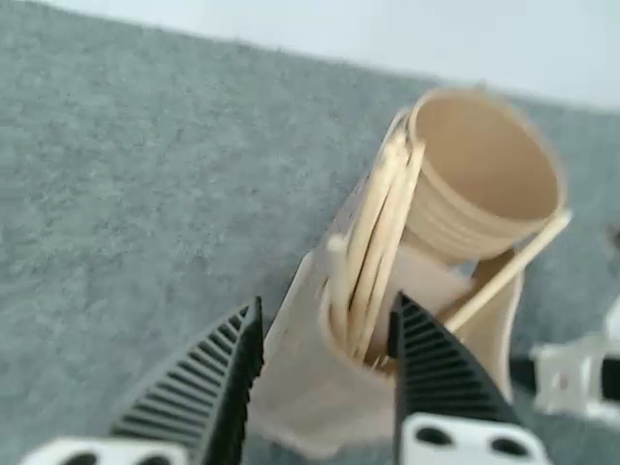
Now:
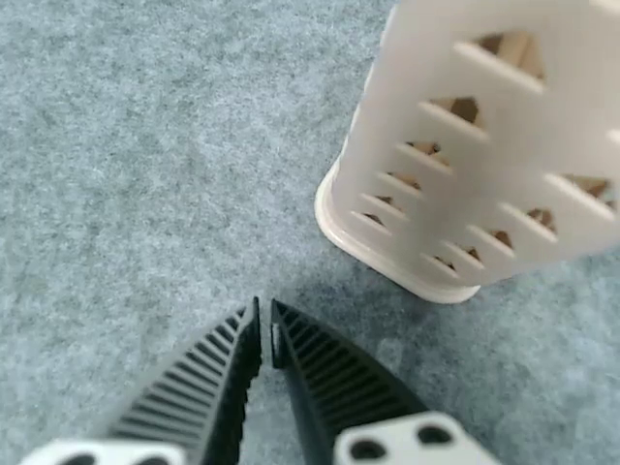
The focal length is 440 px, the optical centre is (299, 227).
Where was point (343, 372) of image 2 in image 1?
on the gripper
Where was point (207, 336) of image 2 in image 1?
on the gripper
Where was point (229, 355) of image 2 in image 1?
on the gripper
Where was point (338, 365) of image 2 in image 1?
on the gripper
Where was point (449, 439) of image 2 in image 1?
on the gripper
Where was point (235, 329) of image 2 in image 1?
on the gripper
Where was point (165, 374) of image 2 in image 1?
on the gripper
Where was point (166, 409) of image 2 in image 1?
on the gripper
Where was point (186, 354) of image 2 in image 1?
on the gripper
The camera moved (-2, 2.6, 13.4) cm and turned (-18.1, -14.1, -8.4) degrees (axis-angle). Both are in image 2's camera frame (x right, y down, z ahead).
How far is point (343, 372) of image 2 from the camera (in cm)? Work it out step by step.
Match in image 1: it moves with the camera, so can't triangulate
Depth by eye ≈ 9.3 cm
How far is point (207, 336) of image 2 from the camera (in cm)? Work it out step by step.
Match in image 1: it moves with the camera, so can't triangulate
Depth by eye ≈ 10.8 cm
